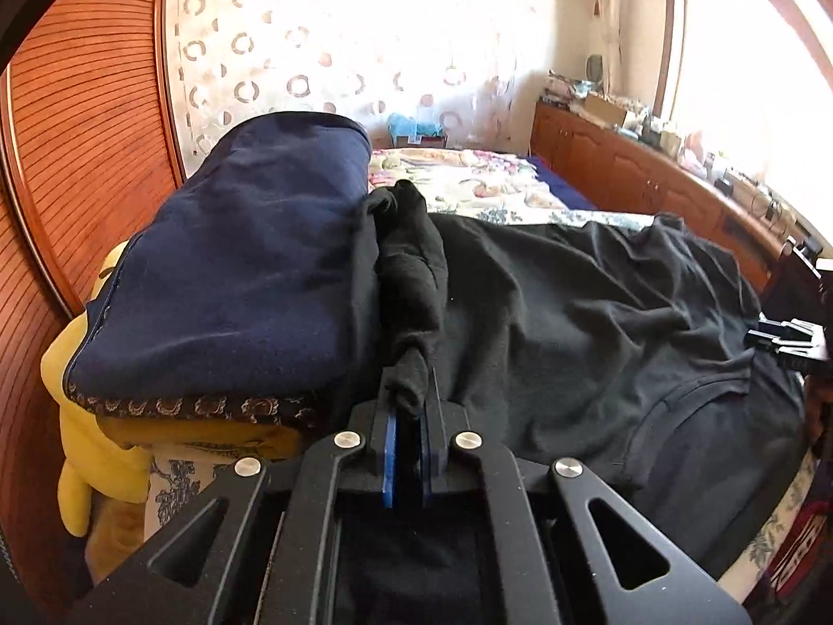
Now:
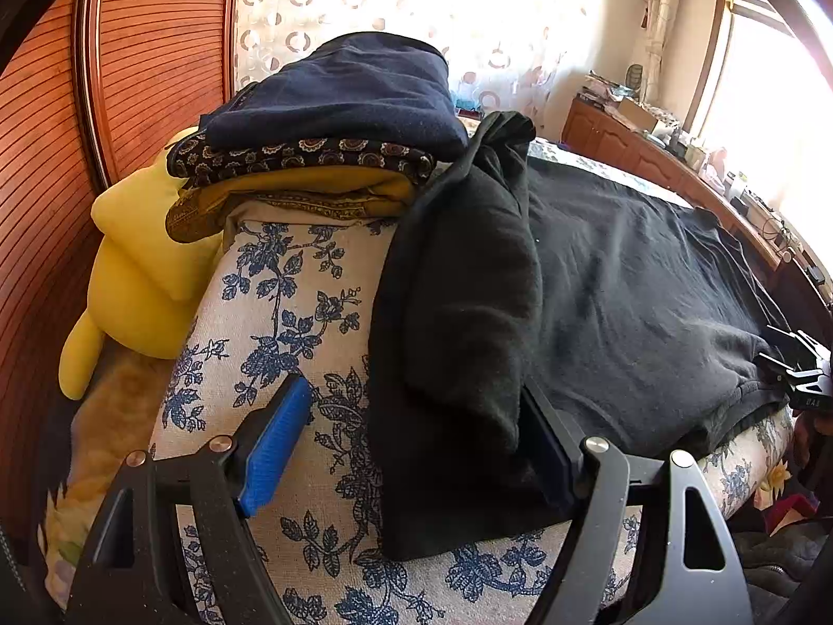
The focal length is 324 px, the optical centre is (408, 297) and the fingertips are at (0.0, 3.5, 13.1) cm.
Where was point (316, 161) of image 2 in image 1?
[185, 417]
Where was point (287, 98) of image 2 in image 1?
[147, 303]
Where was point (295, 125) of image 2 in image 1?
[145, 383]
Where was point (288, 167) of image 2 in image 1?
[163, 419]
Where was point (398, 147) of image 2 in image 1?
[264, 403]
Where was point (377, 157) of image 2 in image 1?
[244, 415]
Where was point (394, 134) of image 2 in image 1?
[248, 386]
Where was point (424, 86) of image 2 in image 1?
[314, 215]
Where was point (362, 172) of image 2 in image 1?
[237, 428]
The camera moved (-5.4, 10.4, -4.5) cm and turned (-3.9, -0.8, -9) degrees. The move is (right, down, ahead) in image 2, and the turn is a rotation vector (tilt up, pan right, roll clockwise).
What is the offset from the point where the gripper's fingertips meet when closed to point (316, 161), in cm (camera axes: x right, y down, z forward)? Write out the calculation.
Same point in image 1: (185, 417)
Lens distortion: too large to triangulate
Depth by eye: about 16.1 cm
Right of the camera: about -5.0 cm
Down from the camera: about -7.4 cm
From the fingertips = (right, down, depth) - fingertips = (-5.0, -7.4, 16.1) - (0.0, 3.5, 13.1) = (-5.0, -10.9, 3.0) cm
If I closed now, would that point be between the fingertips? no
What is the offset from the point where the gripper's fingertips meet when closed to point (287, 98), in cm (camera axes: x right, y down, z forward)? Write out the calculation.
Same point in image 1: (147, 303)
Lens distortion: too large to triangulate
Depth by eye: about 17.8 cm
Right of the camera: about -8.2 cm
Down from the camera: about -13.4 cm
From the fingertips = (right, down, depth) - fingertips = (-8.2, -13.4, 17.8) - (0.0, 3.5, 13.1) = (-8.2, -16.9, 4.7) cm
If I closed now, would that point be between the fingertips? no
